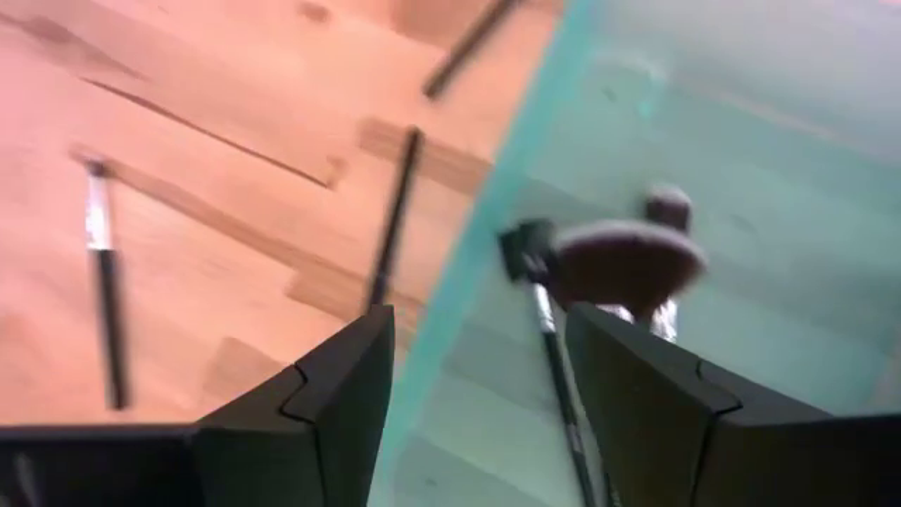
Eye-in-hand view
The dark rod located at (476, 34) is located 17 centimeters from the end effector's fingertips.
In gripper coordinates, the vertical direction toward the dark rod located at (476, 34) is up.
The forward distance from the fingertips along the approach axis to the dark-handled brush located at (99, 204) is 15 centimeters.
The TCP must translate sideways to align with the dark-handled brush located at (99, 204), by 20 centimeters left.
